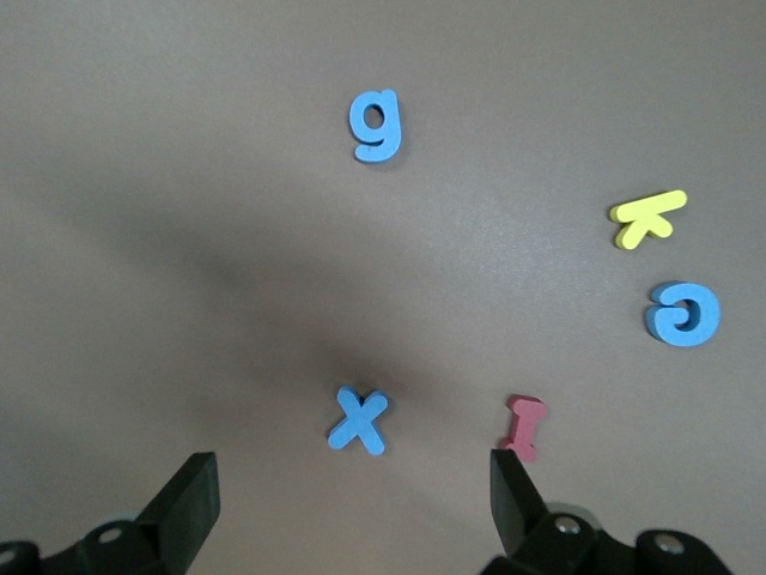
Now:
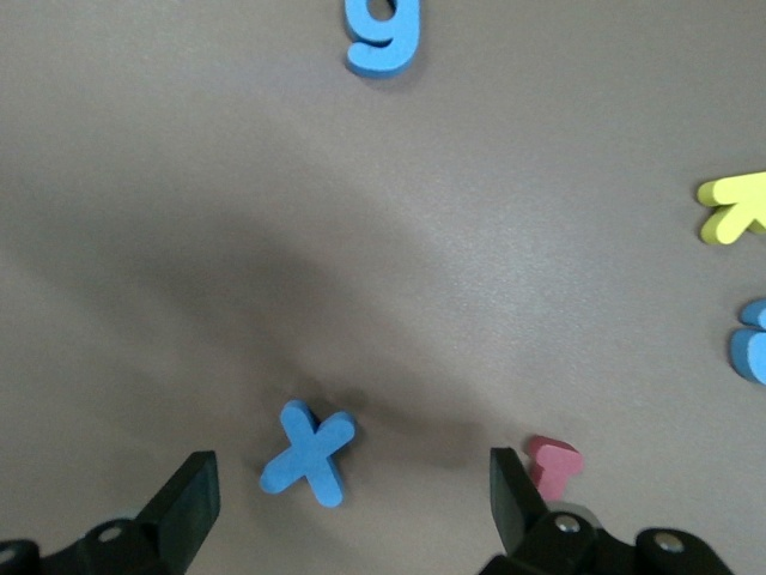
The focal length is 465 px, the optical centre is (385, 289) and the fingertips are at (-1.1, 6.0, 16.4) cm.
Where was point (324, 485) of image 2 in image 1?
[372, 441]
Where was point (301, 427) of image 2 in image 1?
[352, 403]
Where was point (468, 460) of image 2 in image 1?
[468, 416]
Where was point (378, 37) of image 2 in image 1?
[374, 139]
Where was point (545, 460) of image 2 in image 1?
[520, 410]
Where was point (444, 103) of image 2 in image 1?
[424, 174]
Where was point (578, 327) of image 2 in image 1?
[535, 316]
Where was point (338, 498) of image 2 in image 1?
[381, 449]
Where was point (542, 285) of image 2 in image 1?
[507, 290]
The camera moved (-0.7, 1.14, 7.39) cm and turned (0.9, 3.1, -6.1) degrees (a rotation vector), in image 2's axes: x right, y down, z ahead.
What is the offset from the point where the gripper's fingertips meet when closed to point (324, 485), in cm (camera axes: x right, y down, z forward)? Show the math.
In image 1: (372, 441)
Lens distortion: small
Without the rotation = (372, 441) rotated by (-0.9, -3.1, 6.1) degrees = (330, 446)
Disparity in y = 446 - 485 = -39 px
Pixels from centre = 446 - 289 = 157 px
Depth = (focal length * move down - pixels from centre * move ahead) / disparity = (465 * 1.14 - 157 * 7.39) / (-39) = (530.1 - 1160.23) / (-39) = -630.13 / (-39) = 16.2 cm
Right of the camera = (x - centre x) * depth / focal length = (324 - 385) * 16.2 / 465 = -2.1 cm
Down from the camera = (y - centre y) * depth / focal length = (485 - 289) * 16.2 / 465 = 6.8 cm
From the fingertips = (right, down, depth) - fingertips = (-2.1, 6.8, 16.2) - (-1.1, 6.0, 16.4) = (-1.0, 0.8, -0.2) cm
Between the fingers? yes
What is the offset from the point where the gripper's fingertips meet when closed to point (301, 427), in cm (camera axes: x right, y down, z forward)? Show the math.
In image 1: (352, 403)
Lens distortion: small
Without the rotation = (352, 403) rotated by (-0.9, -3.1, 6.1) degrees = (314, 406)
Disparity in y = 406 - 427 = -21 px
Pixels from centre = 406 - 289 = 117 px
Depth = (focal length * move down - pixels from centre * move ahead) / disparity = (465 * 1.14 - 117 * 7.39) / (-21) = (530.1 - 864.63) / (-21) = -334.53 / (-21) = 15.9 cm
Right of the camera = (x - centre x) * depth / focal length = (301 - 385) * 15.9 / 465 = -2.9 cm
Down from the camera = (y - centre y) * depth / focal length = (427 - 289) * 15.9 / 465 = 4.7 cm
From the fingertips = (right, down, depth) - fingertips = (-2.9, 4.7, 15.9) - (-1.1, 6.0, 16.4) = (-1.8, -1.3, -0.5) cm
Between the fingers? maybe
